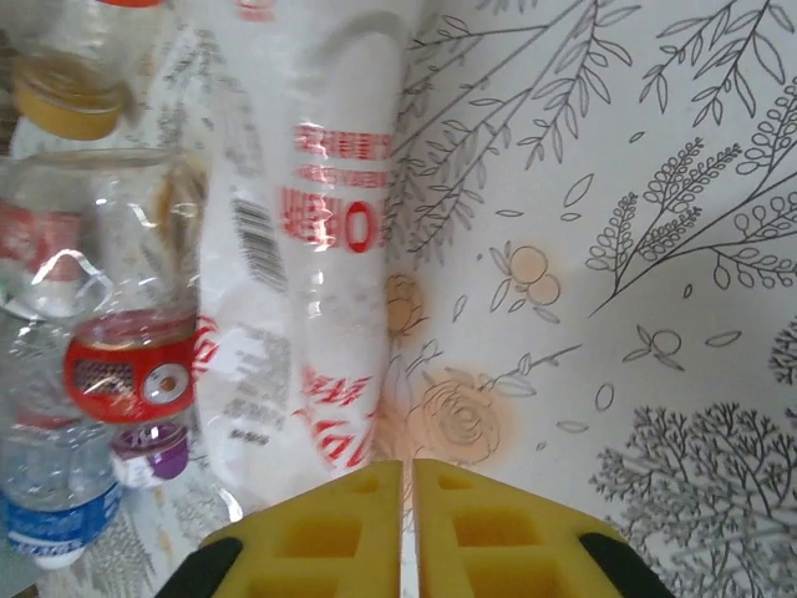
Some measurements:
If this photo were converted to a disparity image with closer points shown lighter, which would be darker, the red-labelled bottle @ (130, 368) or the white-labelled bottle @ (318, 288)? the red-labelled bottle
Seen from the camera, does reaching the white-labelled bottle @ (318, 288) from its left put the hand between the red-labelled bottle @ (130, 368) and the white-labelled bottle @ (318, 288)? yes
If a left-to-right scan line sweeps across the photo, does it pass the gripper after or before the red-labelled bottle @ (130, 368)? after
